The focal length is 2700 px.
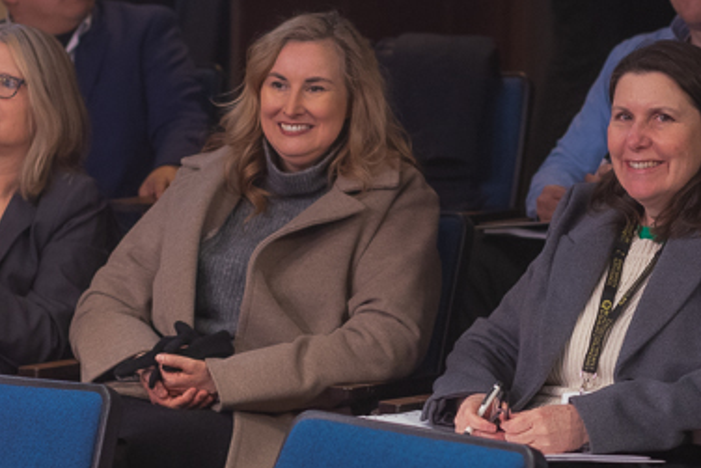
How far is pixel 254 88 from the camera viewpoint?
543 cm

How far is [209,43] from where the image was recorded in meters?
13.0

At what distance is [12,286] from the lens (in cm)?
548

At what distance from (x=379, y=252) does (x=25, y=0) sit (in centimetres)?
353

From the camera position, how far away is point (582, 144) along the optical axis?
6691mm

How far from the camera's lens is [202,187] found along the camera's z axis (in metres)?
5.32

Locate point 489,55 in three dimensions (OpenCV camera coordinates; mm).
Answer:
(385, -496, 7485)

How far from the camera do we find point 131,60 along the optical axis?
816 centimetres

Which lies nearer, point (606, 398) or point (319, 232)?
point (606, 398)

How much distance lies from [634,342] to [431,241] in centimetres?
95

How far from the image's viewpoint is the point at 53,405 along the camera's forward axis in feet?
11.0

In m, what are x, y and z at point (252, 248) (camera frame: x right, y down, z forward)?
(-0.19, 0.03, 5.19)

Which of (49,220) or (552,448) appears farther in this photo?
(49,220)

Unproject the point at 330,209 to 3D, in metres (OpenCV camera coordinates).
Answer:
(-0.04, -0.05, 5.02)

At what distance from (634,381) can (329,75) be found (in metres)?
1.35

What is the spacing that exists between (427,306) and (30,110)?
1118 mm

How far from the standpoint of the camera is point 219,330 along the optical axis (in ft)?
16.5

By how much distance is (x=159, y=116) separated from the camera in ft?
26.7

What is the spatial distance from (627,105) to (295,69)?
978 millimetres

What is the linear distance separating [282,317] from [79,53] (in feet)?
11.1
